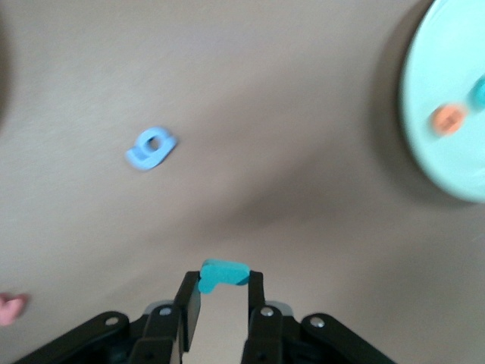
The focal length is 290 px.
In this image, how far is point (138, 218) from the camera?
0.240 metres

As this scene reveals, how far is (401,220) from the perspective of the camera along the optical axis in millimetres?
276

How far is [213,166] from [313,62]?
4.51 inches

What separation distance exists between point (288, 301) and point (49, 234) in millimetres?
215

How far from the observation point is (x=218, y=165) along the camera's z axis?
0.790 feet

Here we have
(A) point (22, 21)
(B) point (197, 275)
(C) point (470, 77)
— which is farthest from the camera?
(C) point (470, 77)

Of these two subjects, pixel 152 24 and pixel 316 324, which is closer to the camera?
pixel 316 324

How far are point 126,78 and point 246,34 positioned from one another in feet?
0.314

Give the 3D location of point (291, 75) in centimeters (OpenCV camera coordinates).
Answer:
(3.8, -8.6, 23.3)

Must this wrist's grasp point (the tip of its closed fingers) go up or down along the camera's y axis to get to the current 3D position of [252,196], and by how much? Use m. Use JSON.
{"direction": "up", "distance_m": 0.048}

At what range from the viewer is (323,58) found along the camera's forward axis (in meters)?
0.233

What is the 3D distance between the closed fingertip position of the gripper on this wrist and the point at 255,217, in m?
0.098

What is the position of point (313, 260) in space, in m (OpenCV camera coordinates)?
(0.064, 0.072, 0.273)

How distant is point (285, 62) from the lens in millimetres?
230

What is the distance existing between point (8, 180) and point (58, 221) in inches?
1.81

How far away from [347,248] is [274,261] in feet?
0.231

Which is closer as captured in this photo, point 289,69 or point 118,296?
point 289,69

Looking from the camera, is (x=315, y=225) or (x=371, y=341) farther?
(x=371, y=341)

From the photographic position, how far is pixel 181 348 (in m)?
0.122

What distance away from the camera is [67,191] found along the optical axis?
0.227 m

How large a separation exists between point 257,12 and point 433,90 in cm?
15.9

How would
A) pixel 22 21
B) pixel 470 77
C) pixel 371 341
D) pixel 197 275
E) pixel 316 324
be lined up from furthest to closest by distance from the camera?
pixel 371 341, pixel 470 77, pixel 22 21, pixel 197 275, pixel 316 324

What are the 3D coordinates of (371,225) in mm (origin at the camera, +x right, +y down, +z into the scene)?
(118, 39, 273)

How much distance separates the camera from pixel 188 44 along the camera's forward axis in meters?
0.217

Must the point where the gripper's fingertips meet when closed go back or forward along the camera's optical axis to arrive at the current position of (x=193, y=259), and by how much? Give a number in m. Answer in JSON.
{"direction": "forward", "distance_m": 0.092}

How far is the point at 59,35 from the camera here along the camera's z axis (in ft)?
0.671

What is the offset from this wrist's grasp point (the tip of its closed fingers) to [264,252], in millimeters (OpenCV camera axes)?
(28, 3, 100)
